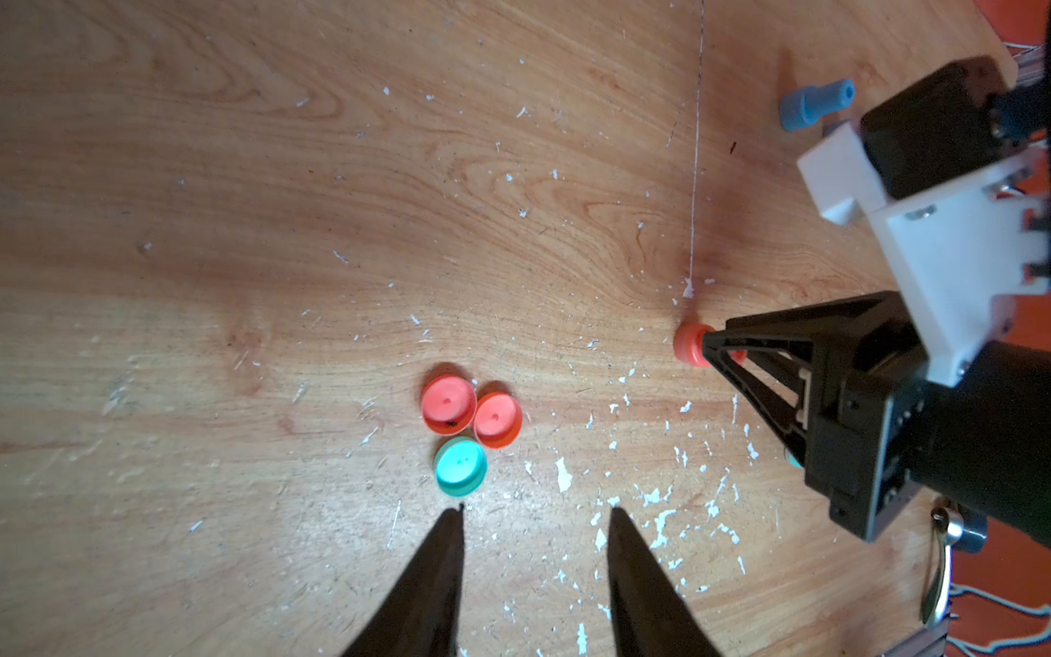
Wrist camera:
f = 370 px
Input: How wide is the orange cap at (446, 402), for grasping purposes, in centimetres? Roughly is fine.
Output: It's about 3 centimetres across.
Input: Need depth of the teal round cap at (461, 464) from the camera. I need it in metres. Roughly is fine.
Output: Looks like 0.18 metres.
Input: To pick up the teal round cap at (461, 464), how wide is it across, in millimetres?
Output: Close to 26 millimetres.
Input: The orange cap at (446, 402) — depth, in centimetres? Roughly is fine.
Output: 18 centimetres or so.
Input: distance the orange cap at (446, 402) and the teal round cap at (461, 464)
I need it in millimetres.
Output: My estimate is 31 millimetres.
